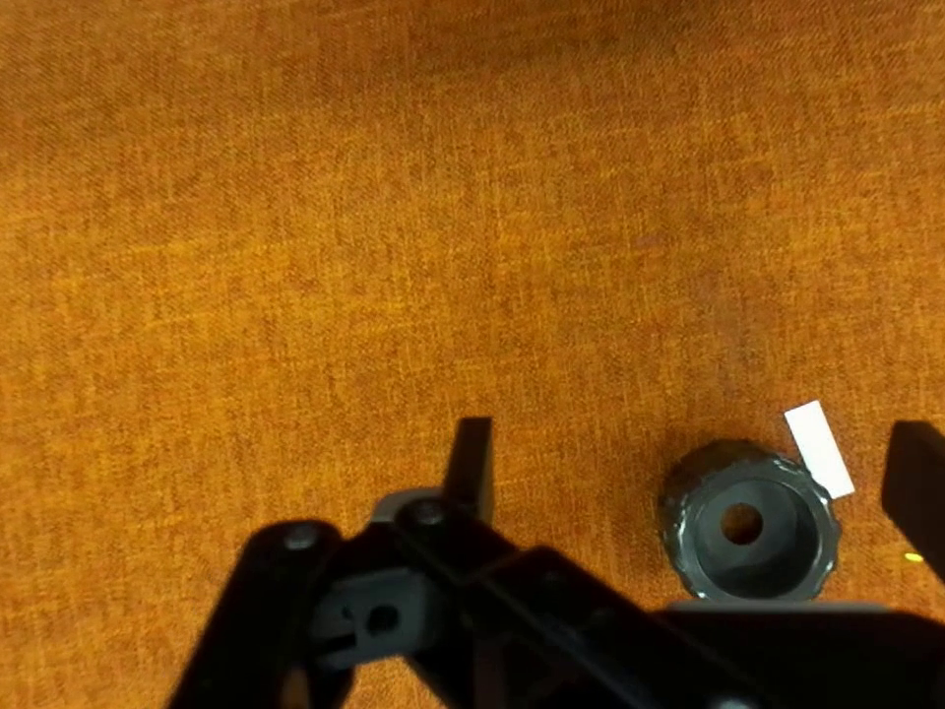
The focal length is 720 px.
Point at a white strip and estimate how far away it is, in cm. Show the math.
Position in the image: (806, 419)
Opposite edges: (800, 406), (838, 497)
Apparent size = √((838 − 800)² + (497 − 406)²) = 99 px
True size ≈ 3.7 cm
Distance = focal length × true size ÷ apparent size = 720 × 3.7 ÷ 99 = 26.9 cm
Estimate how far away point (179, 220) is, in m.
0.268
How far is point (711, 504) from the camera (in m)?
0.254
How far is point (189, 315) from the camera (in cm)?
26.8
